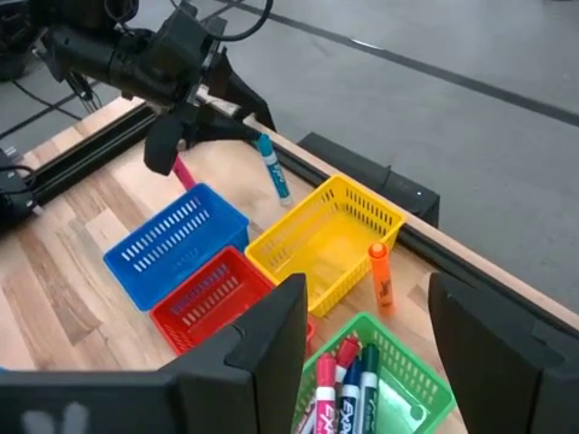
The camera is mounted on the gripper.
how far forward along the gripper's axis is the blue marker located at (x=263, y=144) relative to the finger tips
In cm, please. 37.2 centimetres
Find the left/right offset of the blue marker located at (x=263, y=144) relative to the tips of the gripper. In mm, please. left: 91 millimetres
